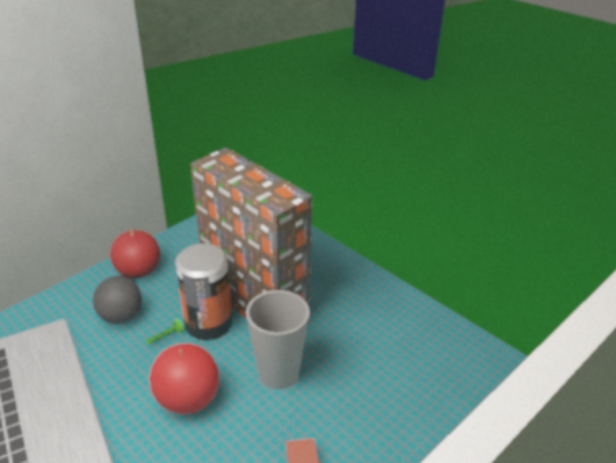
- Estimate the distance from the camera to the ball at (117, 300).
- ~82.4 cm
- For this image, determine the depth of the block at (303, 460).
- ~68.4 cm
- Q: distance between the can at (205, 291) and the ball at (117, 300)?
- ~13.2 cm
- depth from camera for the point at (52, 310)
- ~88.4 cm
- The can at (205, 291) — depth?
- ~78.6 cm
- Of the point at (88, 422) and the point at (109, 344), which lies nearer to the camera?
- The point at (88, 422)
